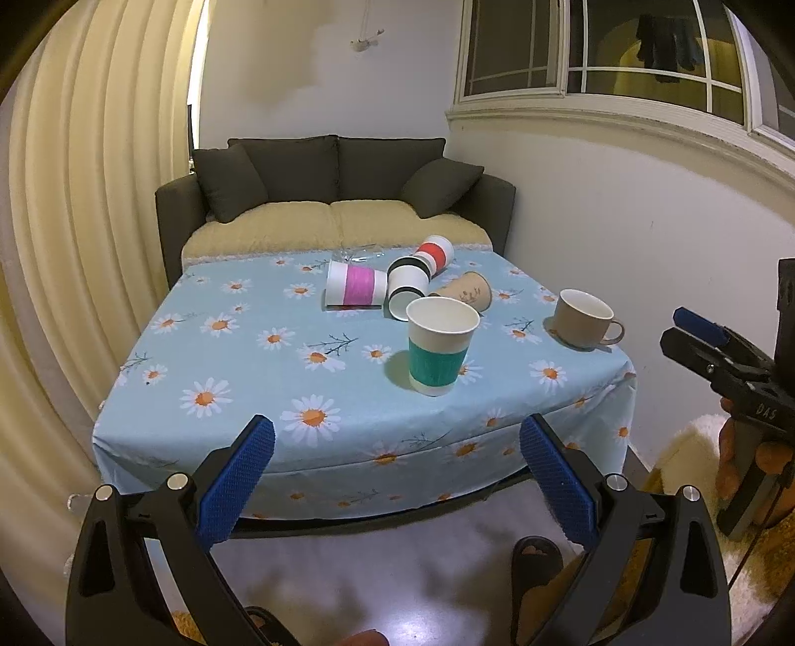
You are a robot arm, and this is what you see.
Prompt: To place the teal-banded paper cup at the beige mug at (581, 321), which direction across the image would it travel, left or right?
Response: right

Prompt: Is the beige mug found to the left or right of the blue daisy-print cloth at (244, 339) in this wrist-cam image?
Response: right

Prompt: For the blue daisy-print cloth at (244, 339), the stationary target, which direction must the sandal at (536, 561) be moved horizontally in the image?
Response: left

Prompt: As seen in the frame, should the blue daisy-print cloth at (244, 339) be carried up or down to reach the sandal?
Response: down

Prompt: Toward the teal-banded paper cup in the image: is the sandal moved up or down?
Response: up

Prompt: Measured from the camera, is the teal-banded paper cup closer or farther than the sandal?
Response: closer

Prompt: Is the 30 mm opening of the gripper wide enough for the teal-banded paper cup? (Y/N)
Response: N

